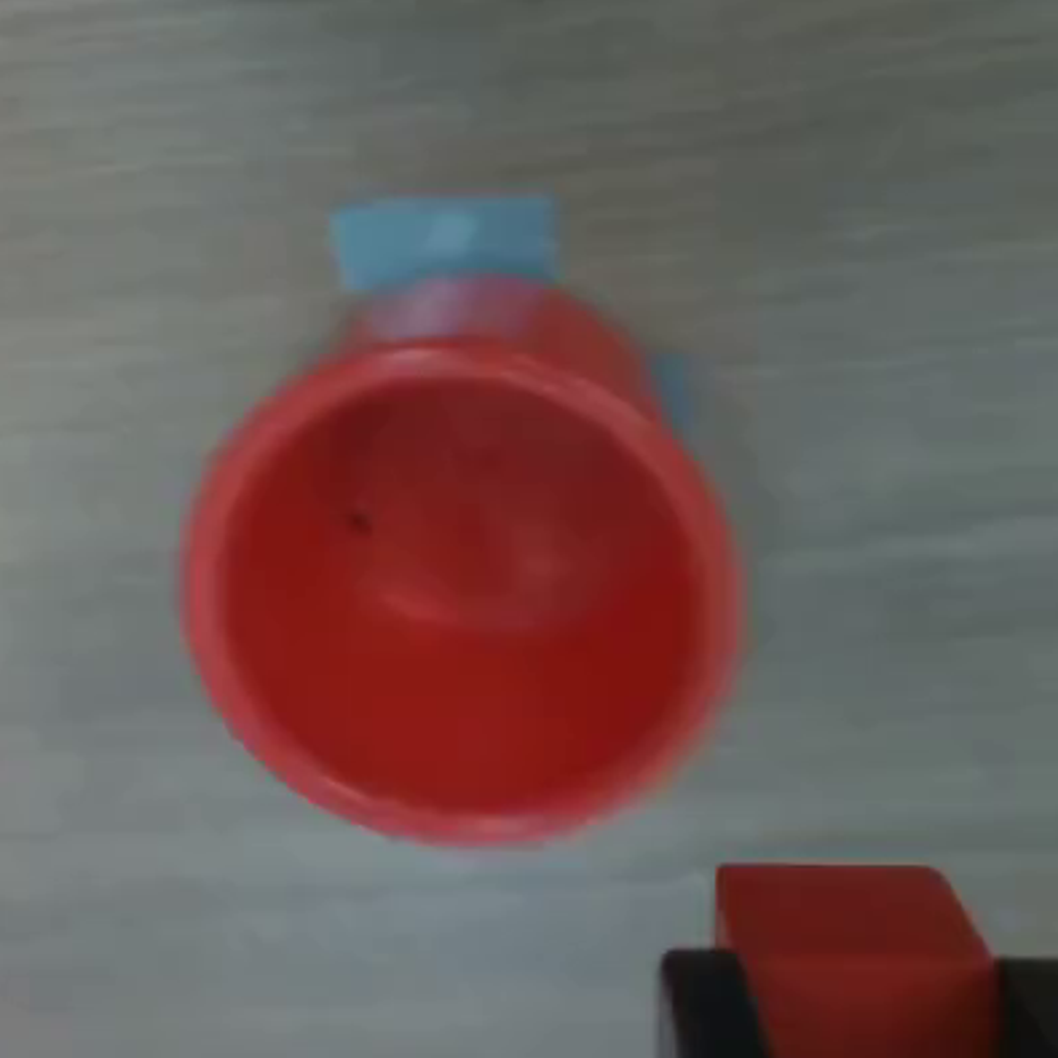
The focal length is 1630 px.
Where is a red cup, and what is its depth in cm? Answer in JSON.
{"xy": [464, 577], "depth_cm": 34.1}
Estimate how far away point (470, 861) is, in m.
0.385
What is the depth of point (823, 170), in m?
0.319
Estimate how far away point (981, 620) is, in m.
0.356
